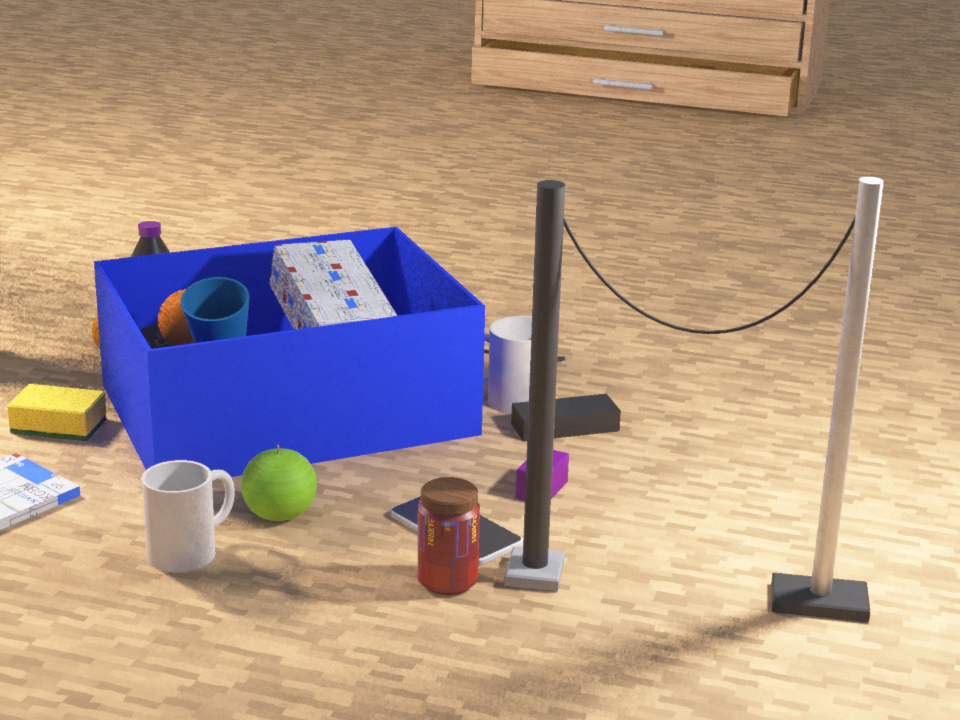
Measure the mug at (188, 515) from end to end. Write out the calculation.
Physical size ≈ 11.4 cm
Edges: (188, 461), (188, 570)
Apparent size = 570 − 461 = 109 px
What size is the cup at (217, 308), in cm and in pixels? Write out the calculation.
Physical size ≈ 7.5 cm
Edges: (184, 313), (248, 304)
Apparent size = √((248 − 184)² + (313 − 304)²) = 65 px
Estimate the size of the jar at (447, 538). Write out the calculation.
Physical size ≈ 11.8 cm
Edges: (446, 594), (450, 477)
Apparent size = √((450 − 446)² + (594 − 477)²) = 117 px
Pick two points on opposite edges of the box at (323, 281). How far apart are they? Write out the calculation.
Physical size ≈ 12.8 cm
Edges: (272, 289), (371, 275)
Apparent size = √((371 − 272)² + (289 − 275)²) = 100 px
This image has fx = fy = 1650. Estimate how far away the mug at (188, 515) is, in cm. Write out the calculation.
Depth = focal length × physical size ÷ apparent size = 1650 × 11.4 ÷ 109 = 172.6 cm
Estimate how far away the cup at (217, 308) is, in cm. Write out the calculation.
Depth = focal length × physical size ÷ apparent size = 1650 × 7.5 ÷ 65 = 190.4 cm
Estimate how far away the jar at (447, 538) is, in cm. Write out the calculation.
Depth = focal length × physical size ÷ apparent size = 1650 × 11.8 ÷ 117 = 166.4 cm
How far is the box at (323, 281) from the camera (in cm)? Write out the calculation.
Depth = focal length × physical size ÷ apparent size = 1650 × 12.8 ÷ 100 = 211.2 cm
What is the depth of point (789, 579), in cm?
169.2
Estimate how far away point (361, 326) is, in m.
1.891
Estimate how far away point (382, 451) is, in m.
1.966
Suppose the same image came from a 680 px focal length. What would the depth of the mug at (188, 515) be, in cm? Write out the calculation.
Depth = focal length × physical size ÷ apparent size = 680 × 11.4 ÷ 109 = 71.1 cm
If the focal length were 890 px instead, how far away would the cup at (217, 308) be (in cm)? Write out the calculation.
Depth = focal length × physical size ÷ apparent size = 890 × 7.5 ÷ 65 = 102.7 cm
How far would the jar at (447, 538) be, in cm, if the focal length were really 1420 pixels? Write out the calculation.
Depth = focal length × physical size ÷ apparent size = 1420 × 11.8 ÷ 117 = 143.2 cm
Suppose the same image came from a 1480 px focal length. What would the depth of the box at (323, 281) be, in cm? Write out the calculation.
Depth = focal length × physical size ÷ apparent size = 1480 × 12.8 ÷ 100 = 189.4 cm
